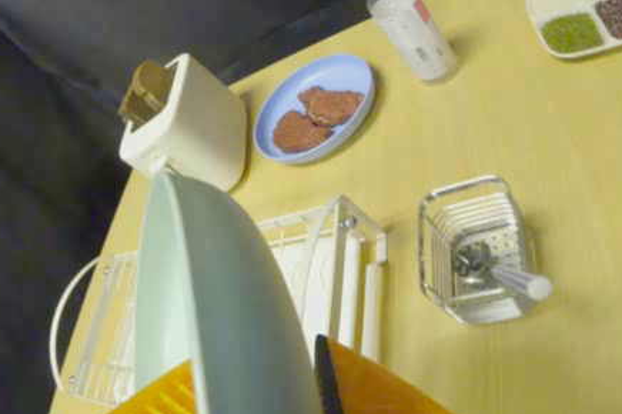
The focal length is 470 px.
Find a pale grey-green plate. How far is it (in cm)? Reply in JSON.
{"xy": [233, 376], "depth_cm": 8.2}
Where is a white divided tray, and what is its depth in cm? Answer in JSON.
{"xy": [597, 12], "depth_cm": 44.0}
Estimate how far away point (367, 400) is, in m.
0.099
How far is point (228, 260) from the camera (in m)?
0.110
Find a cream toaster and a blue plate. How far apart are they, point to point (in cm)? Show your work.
Cream toaster: at (183, 124), depth: about 63.8 cm
Blue plate: at (314, 106), depth: about 67.8 cm
Difference across the image: about 18.8 cm
Depth difference = 67.8 - 63.8 = 4.0 cm
Straight-line distance = sqrt(difference across the image^2 + depth difference^2) = sqrt(18.8^2 + 4.0^2) = 19.2 cm
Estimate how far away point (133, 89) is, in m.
0.703
